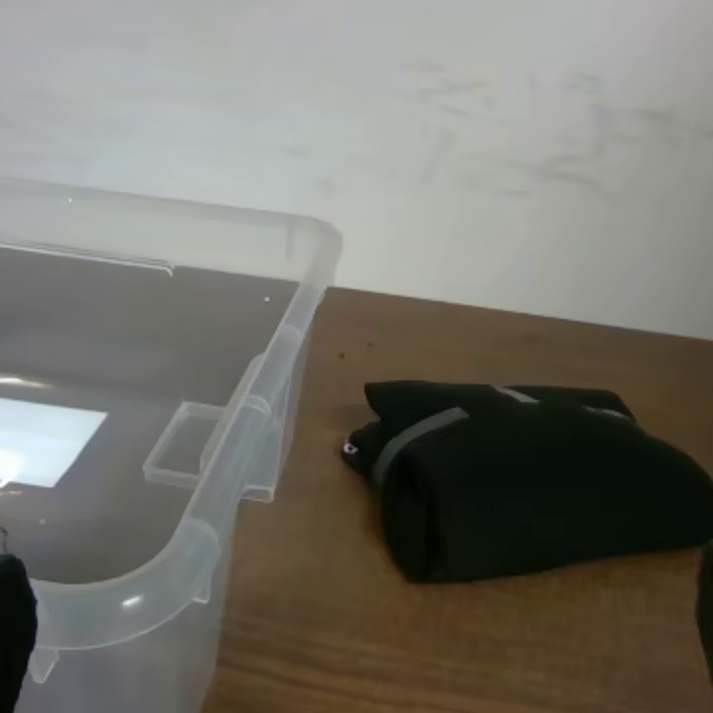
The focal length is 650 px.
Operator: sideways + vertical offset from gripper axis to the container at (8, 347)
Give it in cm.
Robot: The in-plane displacement from the gripper axis to the container at (8, 347) amounts to 22.2 cm left and 10.2 cm down.
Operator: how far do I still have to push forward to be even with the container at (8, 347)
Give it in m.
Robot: Along the tool axis, the container at (8, 347) sits beyond the tool tip by 0.316 m.
